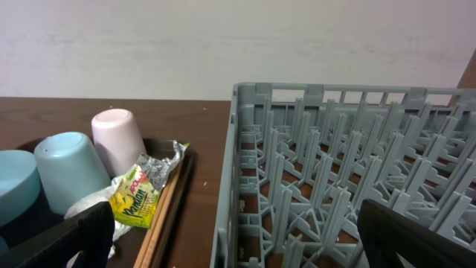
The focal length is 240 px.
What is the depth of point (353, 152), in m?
0.322
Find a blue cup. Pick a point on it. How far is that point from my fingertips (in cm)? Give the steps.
Where the fingertips would meet: at (235, 221), depth ≈ 9.5 cm
Blue cup: at (71, 170), depth ≈ 27.9 cm
Ahead = object depth - fingertip depth = 27.9 - 9.5 = 18.4 cm
Right of the fingertips ≈ -19.1 cm
Down from the fingertips ≈ 0.8 cm
Distance = sqrt(ahead^2 + right^2 + down^2) = sqrt(18.4^2 + (-19.1)^2 + 0.8^2) = 26.5 cm
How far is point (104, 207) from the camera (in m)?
0.090
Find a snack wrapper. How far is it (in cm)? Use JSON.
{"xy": [134, 198], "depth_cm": 29.9}
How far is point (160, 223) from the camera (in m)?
0.280
